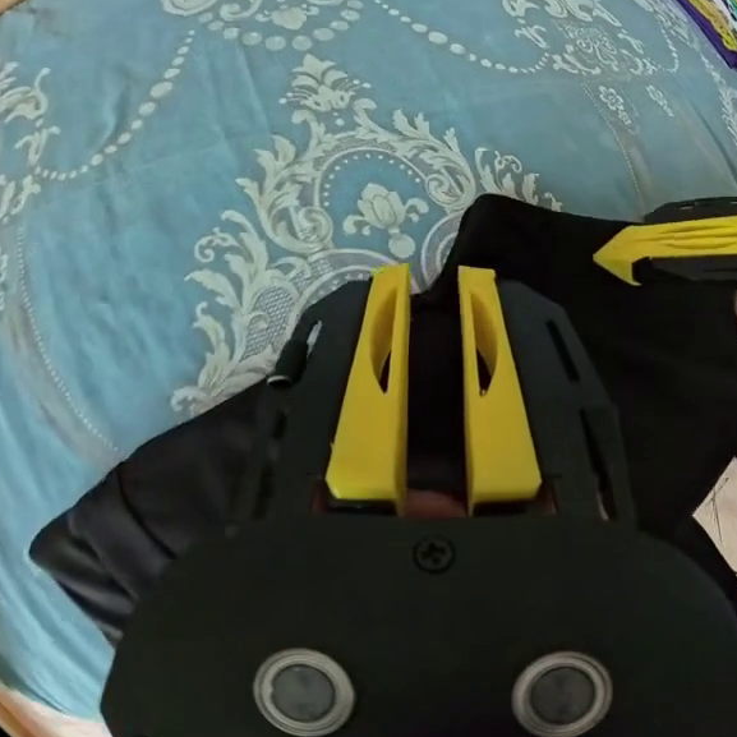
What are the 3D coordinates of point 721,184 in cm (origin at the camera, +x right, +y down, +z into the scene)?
(41.3, -19.6, 24.8)

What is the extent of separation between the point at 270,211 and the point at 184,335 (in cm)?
8.8

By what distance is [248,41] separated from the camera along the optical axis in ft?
0.65

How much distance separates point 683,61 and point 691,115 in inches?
5.48

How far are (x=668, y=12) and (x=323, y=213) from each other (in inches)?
28.71

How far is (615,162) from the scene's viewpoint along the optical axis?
0.754 feet

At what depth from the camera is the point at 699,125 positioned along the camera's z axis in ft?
0.82

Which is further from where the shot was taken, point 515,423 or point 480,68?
point 480,68

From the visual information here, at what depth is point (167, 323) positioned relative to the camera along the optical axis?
0.19 meters

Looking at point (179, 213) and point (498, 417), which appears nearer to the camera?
point (498, 417)

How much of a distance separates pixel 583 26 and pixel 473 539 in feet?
1.62

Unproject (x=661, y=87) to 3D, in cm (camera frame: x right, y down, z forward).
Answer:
(34.6, -32.4, 24.3)

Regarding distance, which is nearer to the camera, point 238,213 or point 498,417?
point 498,417

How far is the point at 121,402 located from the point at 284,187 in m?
0.16

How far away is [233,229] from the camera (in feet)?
0.65

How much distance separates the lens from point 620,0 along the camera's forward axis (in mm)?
241

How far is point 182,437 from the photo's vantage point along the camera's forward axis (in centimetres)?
19.5

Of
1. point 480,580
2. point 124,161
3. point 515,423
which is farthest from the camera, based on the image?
point 124,161

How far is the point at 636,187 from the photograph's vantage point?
0.761ft

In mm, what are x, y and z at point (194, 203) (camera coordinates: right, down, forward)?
(-111, -94, 196)

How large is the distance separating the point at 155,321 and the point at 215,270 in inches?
1.84

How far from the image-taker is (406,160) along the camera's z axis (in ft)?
0.69

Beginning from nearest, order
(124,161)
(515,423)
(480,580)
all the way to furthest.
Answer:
1. (480,580)
2. (515,423)
3. (124,161)
